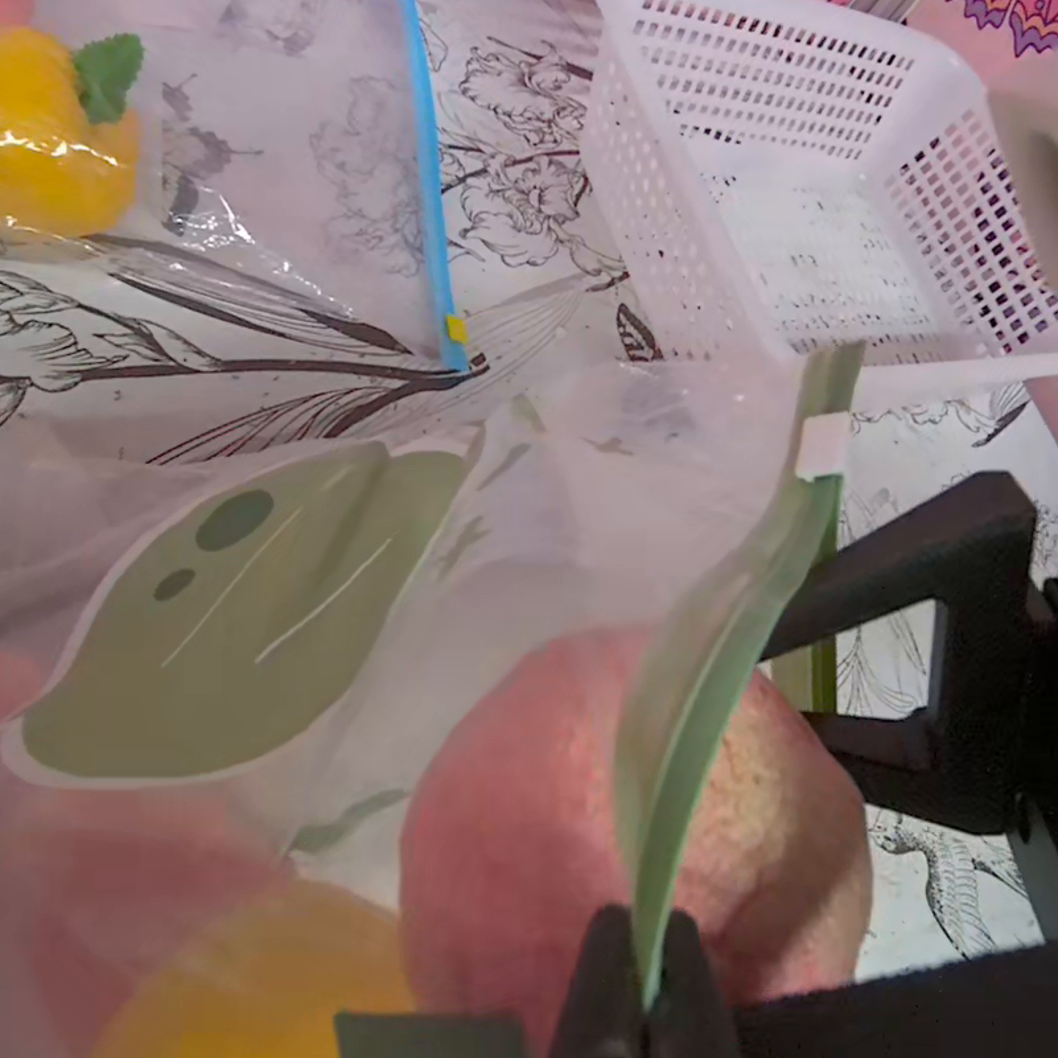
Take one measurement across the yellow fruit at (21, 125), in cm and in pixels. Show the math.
Real size ≈ 6.3 cm
Endpoints: (0, 219), (42, 33)
Apparent size = √((42 - 0)² + (219 - 33)²) = 191 px
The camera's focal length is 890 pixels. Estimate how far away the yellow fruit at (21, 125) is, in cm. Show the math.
Depth = focal length · real size / apparent size = 890 · 6.3 / 191 = 29.4 cm
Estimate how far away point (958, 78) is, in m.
0.65
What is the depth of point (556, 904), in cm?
10.1
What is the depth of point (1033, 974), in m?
0.09
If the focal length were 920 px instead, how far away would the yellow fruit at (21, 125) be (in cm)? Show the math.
Depth = focal length · real size / apparent size = 920 · 6.3 / 191 = 30.3 cm
